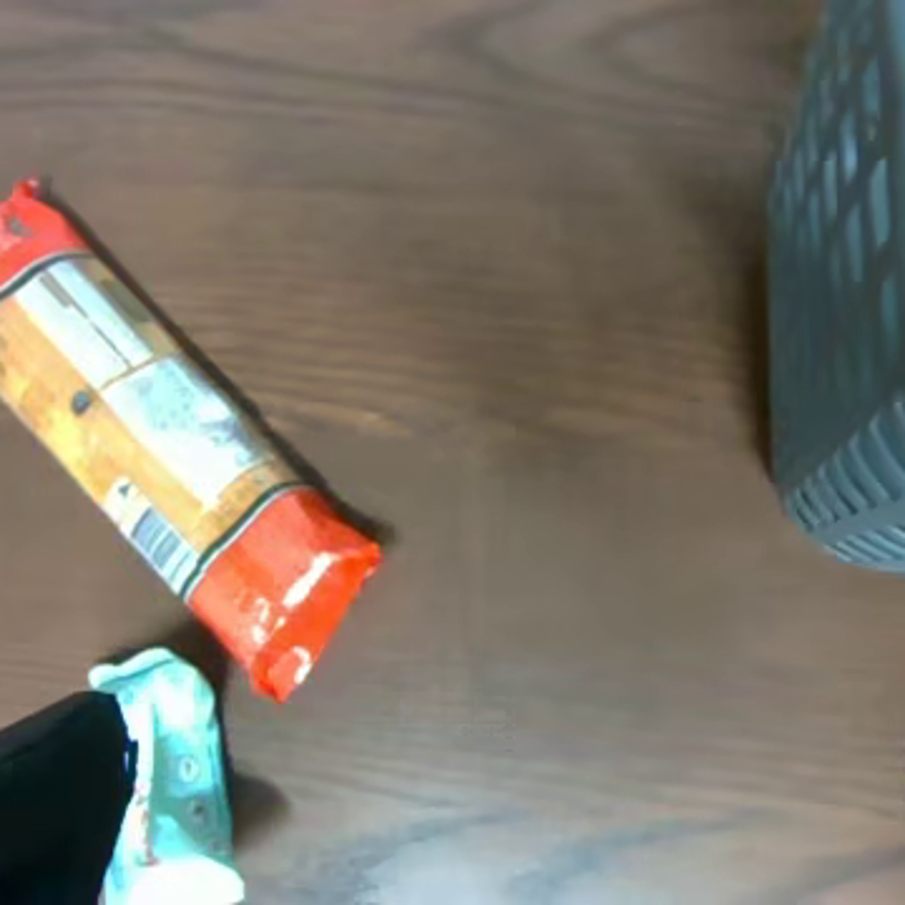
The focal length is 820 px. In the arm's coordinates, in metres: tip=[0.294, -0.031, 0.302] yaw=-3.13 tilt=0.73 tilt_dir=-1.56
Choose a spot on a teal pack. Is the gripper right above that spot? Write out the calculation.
Teal pack: at (172, 866)
Where the gripper would land: (513, 700)
Offset right in the image ≈ -0.136 m
Offset up in the image ≈ -0.065 m
Image right, in the arm's axes = (cos(yaw), sin(yaw)) = (cos(-3.13), sin(-3.13)) = (-1.000, -0.012)
Image up, in the arm's axes = (-sin(yaw), cos(yaw)) = (0.012, -1.000)
Move = offset right · image right + offset up · image up = -0.136 · (-1.000, -0.012) + (-0.065) · (0.012, -1.000) = (0.135, 0.067) m
New position = tip + move = (0.294, -0.031) + (0.135, 0.067) = (0.429, 0.036) m
Distance to move = √(0.135² + 0.067²) = 0.151 m
Lined up (within 0.02 m)? 0.151 ≥ 0.02, so no
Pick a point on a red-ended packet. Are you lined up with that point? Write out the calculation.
Red-ended packet: at (245, 539)
Where the gripper would land: (513, 700)
Offset right in the image ≈ -0.125 m
Offset up in the image ≈ 0.070 m
Image right, in the arm's axes = (cos(yaw), sin(yaw)) = (cos(-3.13), sin(-3.13)) = (-1.000, -0.012)
Image up, in the arm's axes = (-sin(yaw), cos(yaw)) = (0.012, -1.000)
Move = offset right · image right + offset up · image up = -0.125 · (-1.000, -0.012) + 0.070 · (0.012, -1.000) = (0.126, -0.069) m
New position = tip + move = (0.294, -0.031) + (0.126, -0.069) = (0.420, -0.100) m
Distance to move = √(0.126² + (-0.069)²) = 0.144 m
Lined up (within 0.02 m)? 0.144 ≥ 0.02, so no
